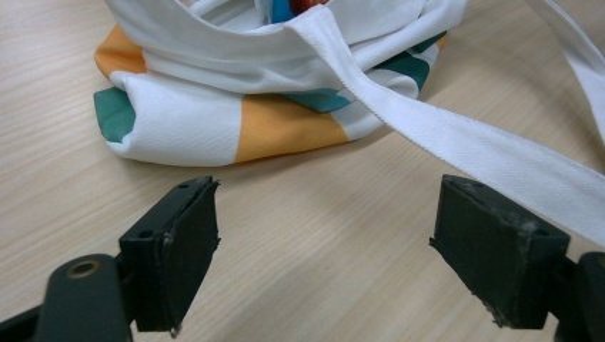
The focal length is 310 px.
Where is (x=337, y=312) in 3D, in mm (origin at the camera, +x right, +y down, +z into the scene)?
(15, 62, 135)

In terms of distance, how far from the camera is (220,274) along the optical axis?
0.141 metres

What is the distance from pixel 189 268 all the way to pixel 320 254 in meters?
0.085

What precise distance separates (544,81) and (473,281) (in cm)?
27.0

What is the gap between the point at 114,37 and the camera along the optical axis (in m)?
0.205

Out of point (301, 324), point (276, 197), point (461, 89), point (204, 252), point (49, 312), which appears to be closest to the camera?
point (49, 312)

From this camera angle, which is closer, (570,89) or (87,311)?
(87,311)

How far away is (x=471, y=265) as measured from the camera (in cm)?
8.0

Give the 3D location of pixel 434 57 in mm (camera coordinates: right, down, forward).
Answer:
(108, -94, 253)

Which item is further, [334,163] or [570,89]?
[570,89]

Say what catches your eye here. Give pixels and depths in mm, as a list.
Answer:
- crumpled tote bag [216,120]: 158 mm

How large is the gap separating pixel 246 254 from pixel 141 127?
0.257ft

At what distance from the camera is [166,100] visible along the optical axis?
15.5 cm

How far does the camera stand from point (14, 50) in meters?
0.226

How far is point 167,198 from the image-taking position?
0.082 meters

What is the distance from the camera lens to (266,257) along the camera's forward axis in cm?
14.7

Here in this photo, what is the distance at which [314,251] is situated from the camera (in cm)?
15.1

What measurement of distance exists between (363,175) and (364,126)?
3.2 centimetres
